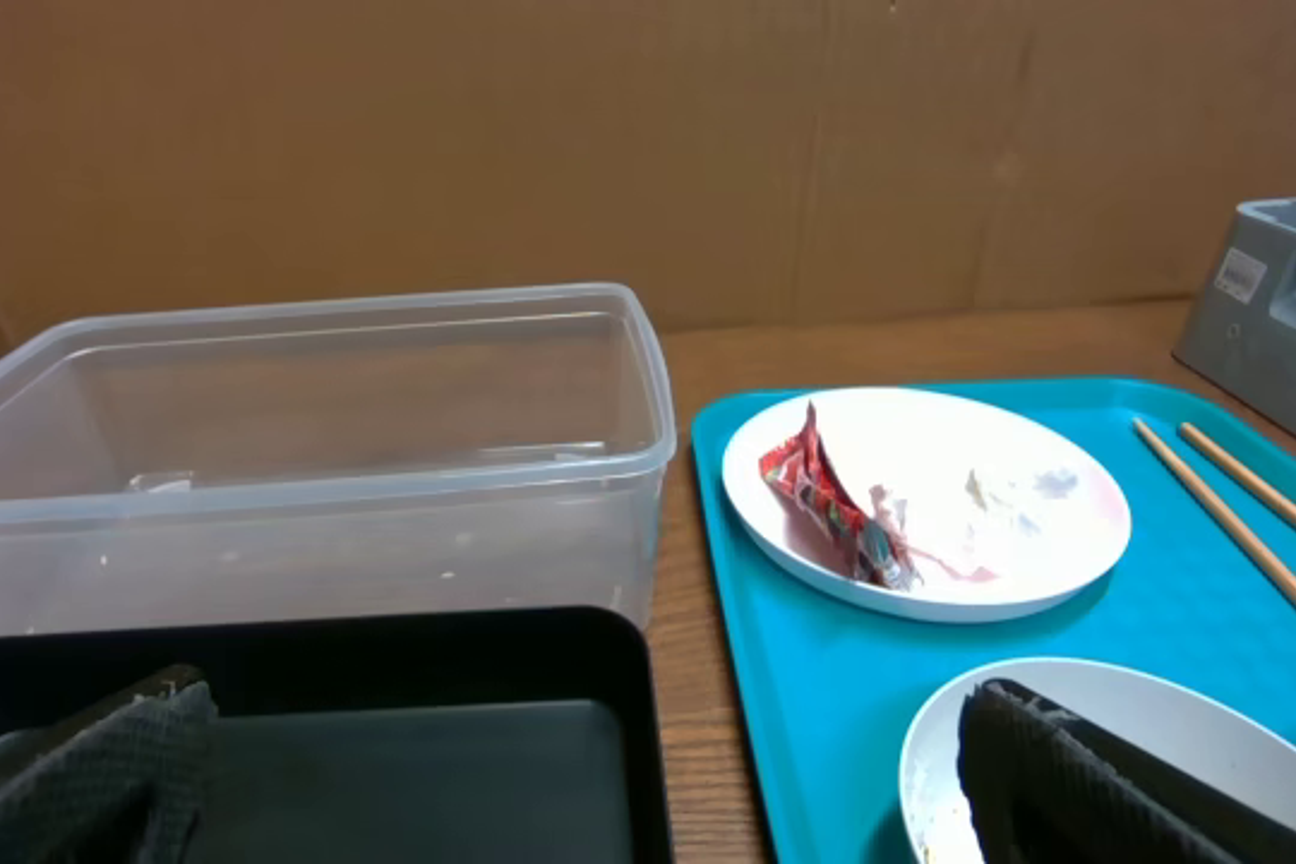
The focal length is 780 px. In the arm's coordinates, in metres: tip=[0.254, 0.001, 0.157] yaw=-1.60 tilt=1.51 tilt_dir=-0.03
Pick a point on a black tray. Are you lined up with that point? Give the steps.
Black tray: at (433, 735)
Spot straight below the gripper: below the picture
Gap right in the picture ≈ -0.064 m
Gap up in the picture ≈ 0.127 m
Picture right, in the arm's axes = (cos(yaw), sin(yaw)) = (cos(-1.60), sin(-1.60)) = (-0.029, -1.000)
Picture up, in the arm's axes = (-sin(yaw), cos(yaw)) = (1.000, -0.029)
Move = gap right × picture right + gap up × picture up = -0.064 × (-0.029, -1.000) + 0.127 × (1.000, -0.029) = (0.129, 0.060) m
New position = tip + move = (0.254, 0.001) + (0.129, 0.060) = (0.383, 0.061) m
Length of the move = √(0.129² + 0.060²) = 0.142 m
Lined up (within 0.02 m)? 0.142 ≥ 0.02, so no
